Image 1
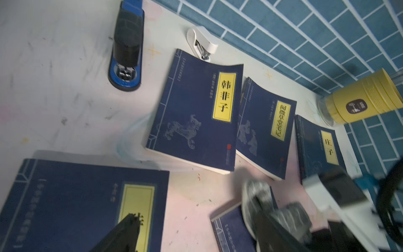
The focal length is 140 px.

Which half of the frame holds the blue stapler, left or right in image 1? left
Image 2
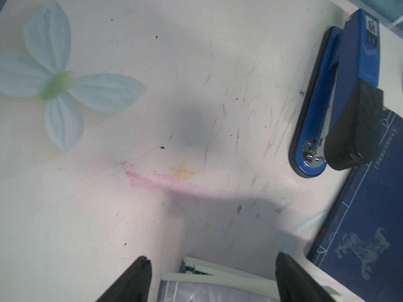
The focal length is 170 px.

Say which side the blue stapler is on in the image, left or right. right
